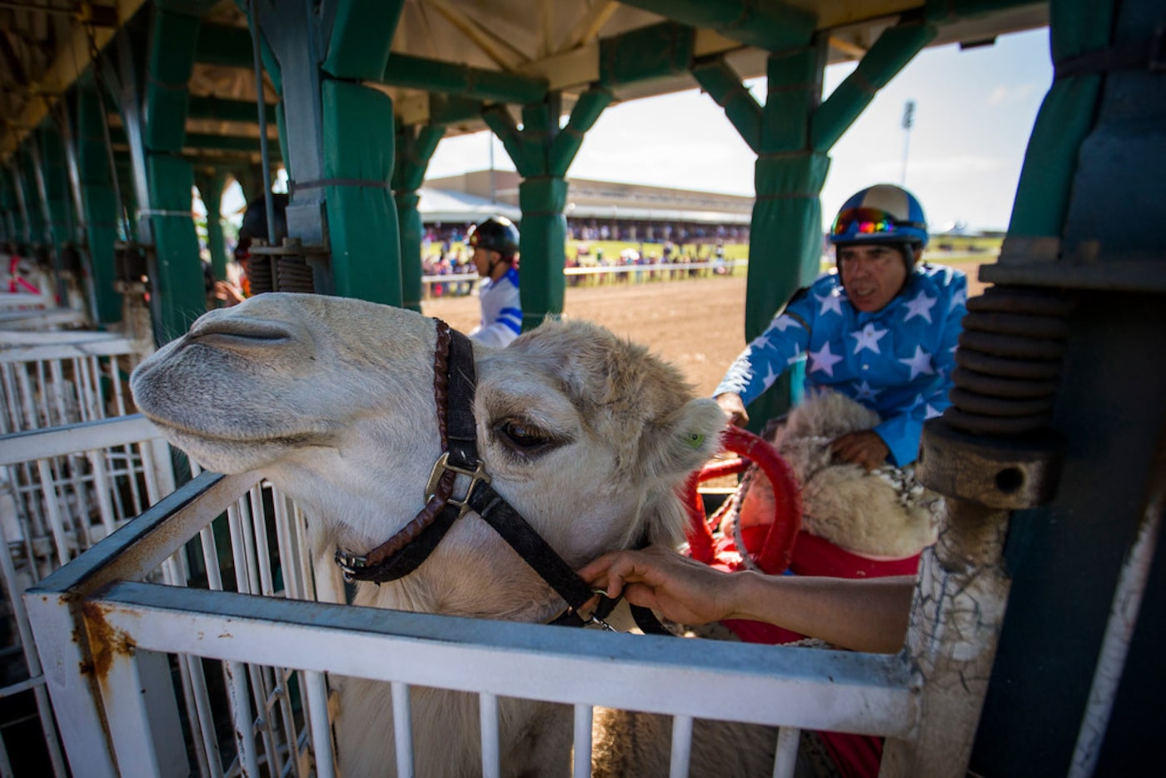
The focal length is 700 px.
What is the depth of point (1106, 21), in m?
0.500
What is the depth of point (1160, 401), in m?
0.485
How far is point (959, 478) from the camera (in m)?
0.507
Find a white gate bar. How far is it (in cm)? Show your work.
Position in the image: (527, 658)
Edge pixels: (52, 581), (912, 700)
Size in the image = √((912 - 52)² + (700 - 581)²) = 868 px
Real size ≈ 71.3 cm
Distance from the camera = focal length · real size / size in the image = 700 · 71.3 / 868 = 57.5 cm
